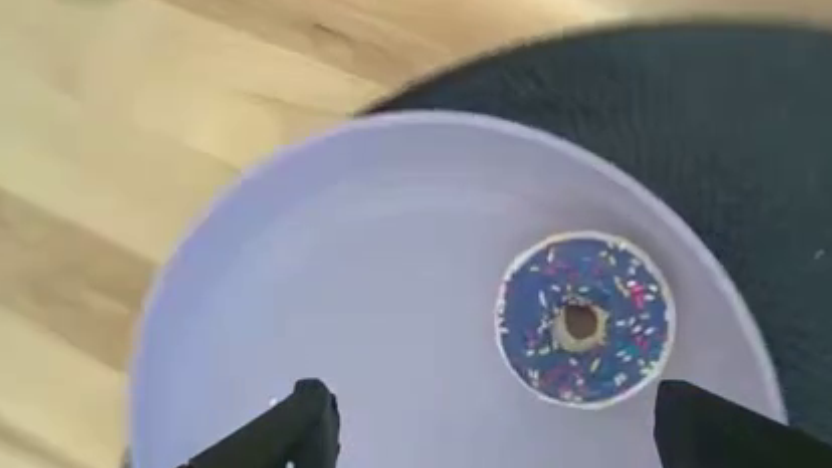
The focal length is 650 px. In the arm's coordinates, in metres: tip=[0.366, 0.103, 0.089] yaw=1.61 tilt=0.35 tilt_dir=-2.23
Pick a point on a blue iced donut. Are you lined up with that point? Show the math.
Blue iced donut: at (583, 300)
Going straight down, the gripper lands at: (543, 325)
Error right in the picture ≈ 0.010 m
Error up in the picture ≈ 0.008 m
Picture right, in the arm's axes = (cos(yaw), sin(yaw)) = (cos(1.61), sin(1.61)) = (-0.039, 0.999)
Picture up, in the arm's axes = (-sin(yaw), cos(yaw)) = (-0.999, -0.039)
Move = error right · picture right + error up · picture up = 0.010 · (-0.039, 0.999) + 0.008 · (-0.999, -0.039) = (-0.008, 0.010) m
Target = tip + move = (0.366, 0.103) + (-0.008, 0.010) = (0.358, 0.113) m
Length of the move = √((-0.008)² + 0.010²) = 0.013 m
Lined up (within 0.02 m)? 0.013 < 0.02, so yes
